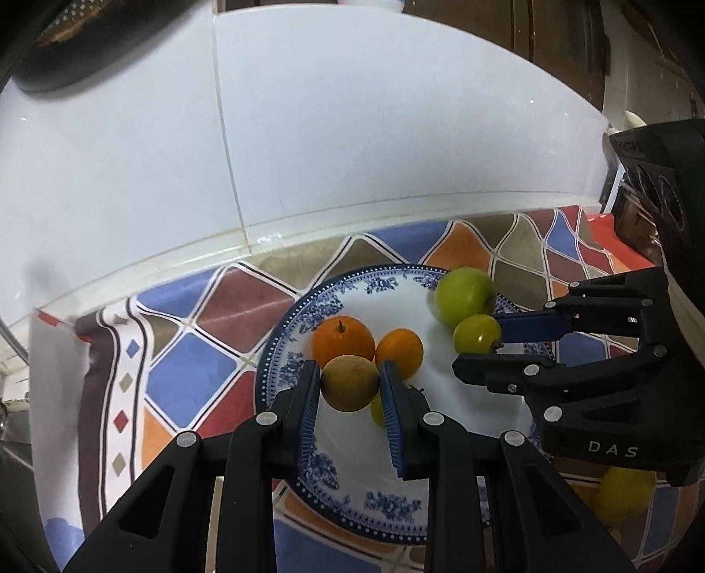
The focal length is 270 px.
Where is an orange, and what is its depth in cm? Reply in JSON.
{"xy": [339, 335], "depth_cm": 16.1}
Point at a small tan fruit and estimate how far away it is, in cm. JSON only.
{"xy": [348, 378], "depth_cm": 11.3}
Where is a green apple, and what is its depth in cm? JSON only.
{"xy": [466, 291], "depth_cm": 17.8}
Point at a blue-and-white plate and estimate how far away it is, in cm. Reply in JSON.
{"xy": [351, 482], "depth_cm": 12.1}
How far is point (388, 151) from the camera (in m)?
0.21
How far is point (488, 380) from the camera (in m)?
0.11
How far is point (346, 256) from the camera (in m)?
0.23
